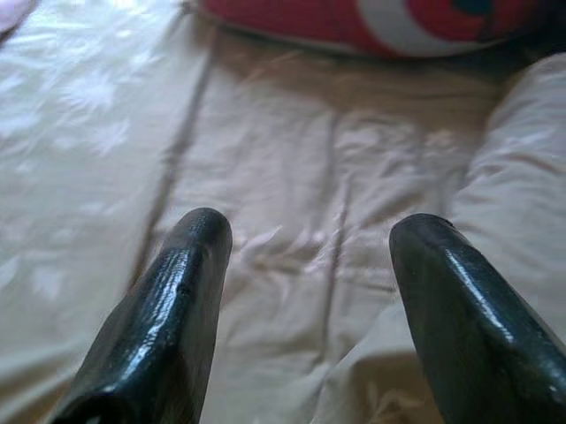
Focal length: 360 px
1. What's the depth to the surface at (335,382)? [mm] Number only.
313
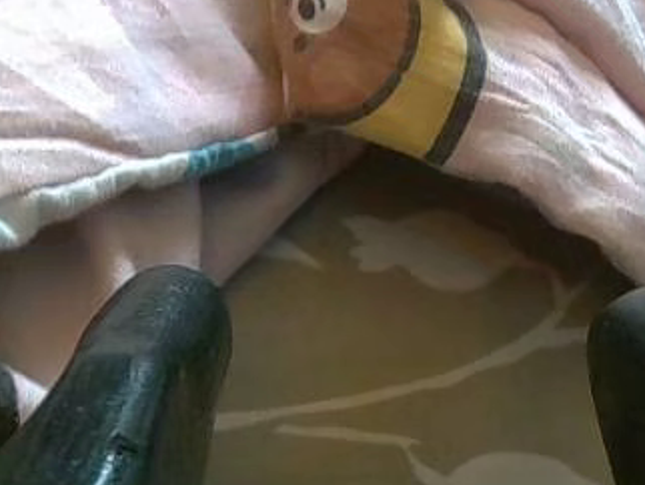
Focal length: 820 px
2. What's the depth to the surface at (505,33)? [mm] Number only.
169
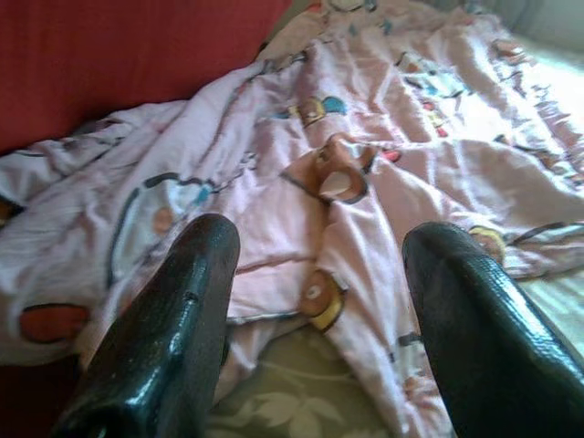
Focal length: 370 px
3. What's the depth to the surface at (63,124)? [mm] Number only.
409
